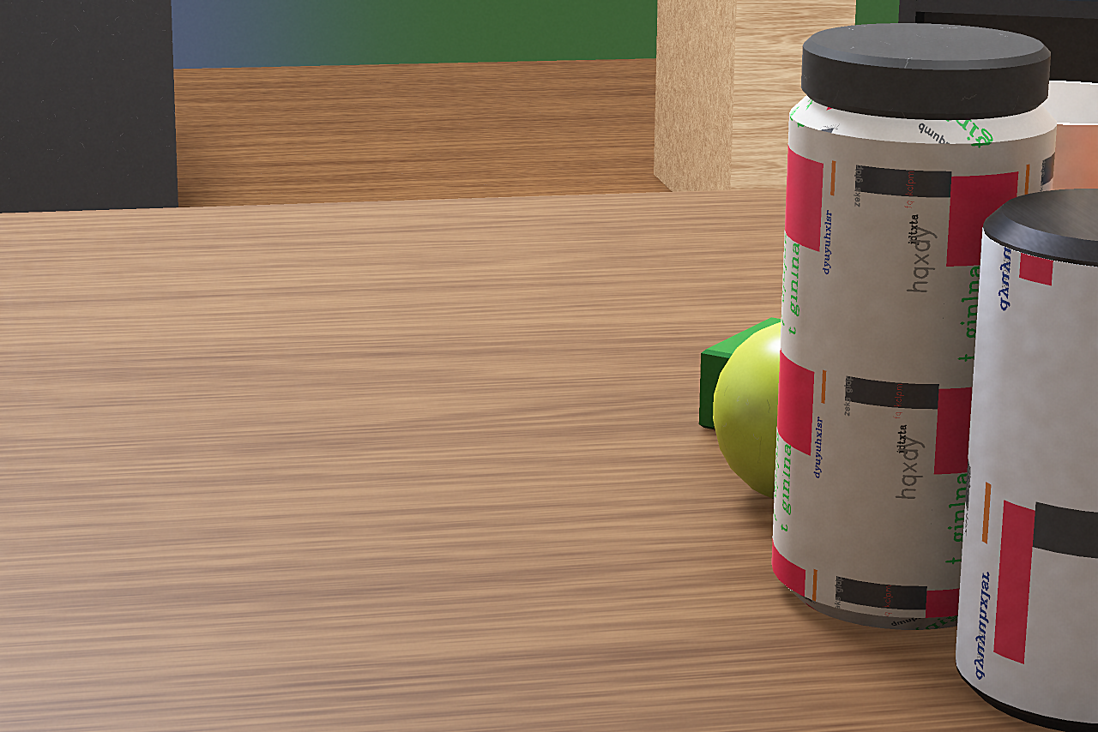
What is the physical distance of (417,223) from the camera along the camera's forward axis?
108.4 cm

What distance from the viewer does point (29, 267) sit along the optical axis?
3.290ft

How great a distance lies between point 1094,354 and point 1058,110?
0.392m

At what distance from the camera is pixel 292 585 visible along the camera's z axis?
671mm

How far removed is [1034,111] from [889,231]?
50 millimetres

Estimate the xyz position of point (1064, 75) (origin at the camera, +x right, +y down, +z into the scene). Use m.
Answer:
(0.504, -0.284, 2.370)

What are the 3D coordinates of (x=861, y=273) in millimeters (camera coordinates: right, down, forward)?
(79, -23, 617)

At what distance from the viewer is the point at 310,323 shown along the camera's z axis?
925mm

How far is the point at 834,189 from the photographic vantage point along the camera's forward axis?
24.26 inches

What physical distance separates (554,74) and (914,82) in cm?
455.7

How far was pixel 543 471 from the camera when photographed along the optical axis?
2.512 feet

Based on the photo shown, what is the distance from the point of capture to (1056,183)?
85.6 centimetres

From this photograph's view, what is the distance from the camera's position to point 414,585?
67.2cm

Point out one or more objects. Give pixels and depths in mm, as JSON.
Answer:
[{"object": "jar", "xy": [892, 303], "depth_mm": 615}]

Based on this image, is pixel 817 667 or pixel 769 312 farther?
pixel 769 312

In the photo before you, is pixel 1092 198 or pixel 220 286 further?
pixel 220 286

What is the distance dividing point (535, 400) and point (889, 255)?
24.4 cm

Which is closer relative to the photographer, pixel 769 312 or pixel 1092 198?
pixel 1092 198
